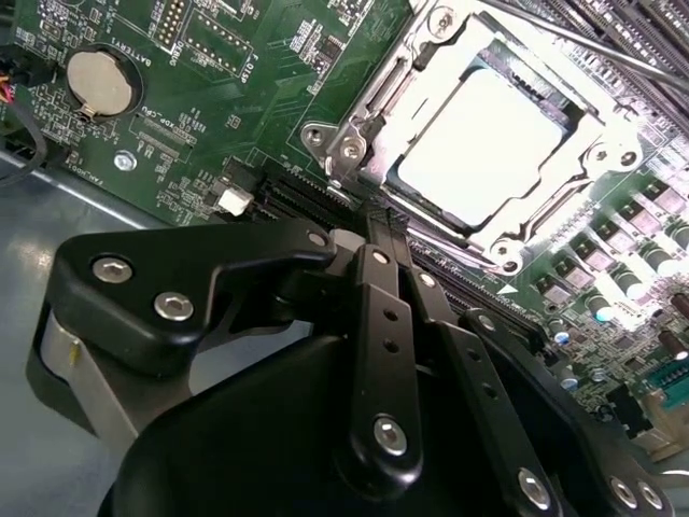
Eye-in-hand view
Q1. Between pixel column 530, row 340 and pixel column 598, row 221, which is nearer the lens?
A) pixel column 530, row 340
B) pixel column 598, row 221
A1. B)

Q2. quick check: pixel column 628, row 276 or pixel column 599, row 353 closer to cam?
A) pixel column 599, row 353
B) pixel column 628, row 276
A2. B)

Q3. depth from camera for pixel column 87, row 98
A) 68 mm
B) 34 mm
C) 137 mm
D) 17 mm
A3. C)

Q4. Is pixel column 433, row 231 less than 80 mm out from the lens?
A) No
B) Yes
A4. A)

Q5. How far off is pixel column 654, row 418 from whoever took this picture?
A) 198 mm
B) 132 mm
A5. A)

Q6. Give me the direct distance from pixel column 599, row 353 to pixel column 598, row 221.
A) 35 mm
B) 160 mm
C) 75 mm
D) 340 mm
A6. C)

Q7. what's the real distance pixel column 433, row 231 to pixel column 87, row 98
A) 127 mm
B) 529 mm
C) 62 mm
D) 260 mm
A7. A)

